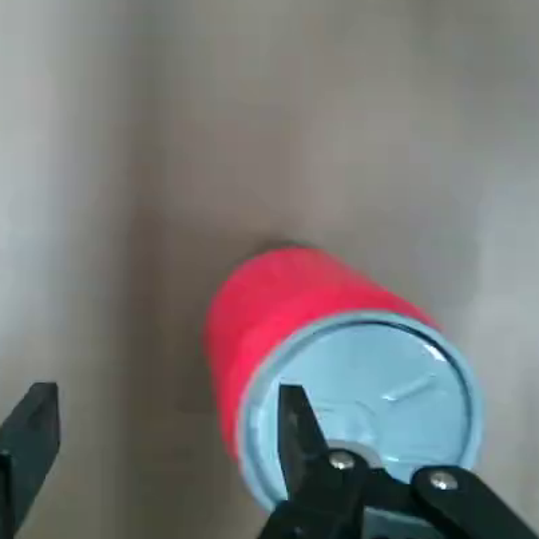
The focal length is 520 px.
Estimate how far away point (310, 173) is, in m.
0.529
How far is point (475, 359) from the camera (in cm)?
56.2
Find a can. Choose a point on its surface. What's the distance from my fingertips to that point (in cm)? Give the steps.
Where the fingertips would meet: at (170, 403), depth ≈ 15.6 cm
Can: at (294, 317), depth ≈ 35.2 cm
Ahead = object depth − fingertip depth = 35.2 − 15.6 = 19.6 cm
Right of the fingertips ≈ 7.4 cm
Down from the fingertips ≈ 0.6 cm
Total distance = √(ahead² + right² + down²) = √(19.6² + 7.4² + 0.6²) = 21.0 cm
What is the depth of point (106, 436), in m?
0.556
